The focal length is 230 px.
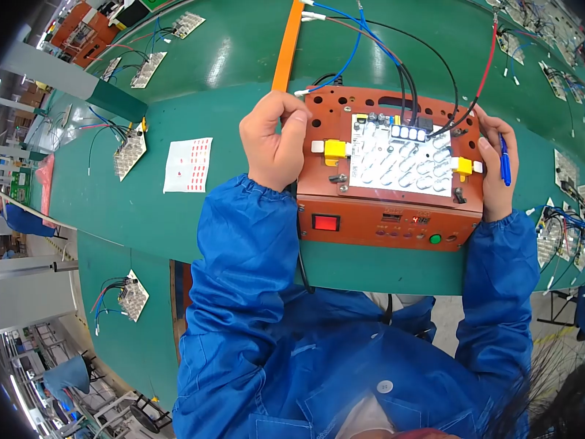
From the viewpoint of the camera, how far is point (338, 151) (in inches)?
9.42

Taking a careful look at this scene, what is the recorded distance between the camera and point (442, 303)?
0.968 meters

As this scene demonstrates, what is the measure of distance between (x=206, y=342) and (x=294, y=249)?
180 mm

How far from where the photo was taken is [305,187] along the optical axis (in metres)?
0.266

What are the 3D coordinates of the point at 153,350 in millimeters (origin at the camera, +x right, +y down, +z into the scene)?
(-381, 345, 443)

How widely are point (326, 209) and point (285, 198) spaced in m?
0.052

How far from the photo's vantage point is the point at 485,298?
23.5 cm

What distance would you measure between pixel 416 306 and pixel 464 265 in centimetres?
24.3

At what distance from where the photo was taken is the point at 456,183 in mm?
217

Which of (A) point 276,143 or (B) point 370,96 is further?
(B) point 370,96

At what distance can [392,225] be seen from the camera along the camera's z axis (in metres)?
0.270

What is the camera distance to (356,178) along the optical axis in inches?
9.50

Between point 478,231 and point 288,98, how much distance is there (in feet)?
1.018

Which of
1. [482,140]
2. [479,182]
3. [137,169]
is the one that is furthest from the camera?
[137,169]

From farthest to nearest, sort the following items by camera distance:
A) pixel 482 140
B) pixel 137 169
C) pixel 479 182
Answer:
pixel 137 169 → pixel 479 182 → pixel 482 140

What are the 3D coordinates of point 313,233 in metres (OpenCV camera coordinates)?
(0.029, 0.019, 0.307)

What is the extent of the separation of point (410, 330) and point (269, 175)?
1.518 feet

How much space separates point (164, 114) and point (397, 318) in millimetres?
714

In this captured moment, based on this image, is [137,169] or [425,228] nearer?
[425,228]

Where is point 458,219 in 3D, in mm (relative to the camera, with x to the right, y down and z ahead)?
(214, -1, 232)

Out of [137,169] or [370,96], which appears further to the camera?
[137,169]

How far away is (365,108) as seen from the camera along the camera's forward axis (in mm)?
251

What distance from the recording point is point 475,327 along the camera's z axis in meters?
0.258
